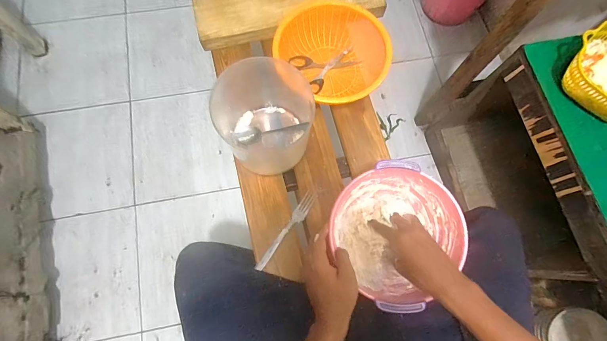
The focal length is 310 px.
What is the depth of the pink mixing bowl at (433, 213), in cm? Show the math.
Edges: (360, 174), (460, 269)
Physical size ≈ 22.9 cm
Apparent size = √((460 - 360)² + (269 - 174)²) = 138 px
Distance from the camera = focal length · physical size / apparent size = 310 · 22.9 / 138 = 51.4 cm
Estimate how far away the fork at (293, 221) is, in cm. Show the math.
Edges: (315, 191), (260, 271)
Physical size ≈ 17.7 cm
Apparent size = √((315 - 260)² + (271 - 191)²) = 97 px
Distance from the camera = focal length · physical size / apparent size = 310 · 17.7 / 97 = 56.6 cm
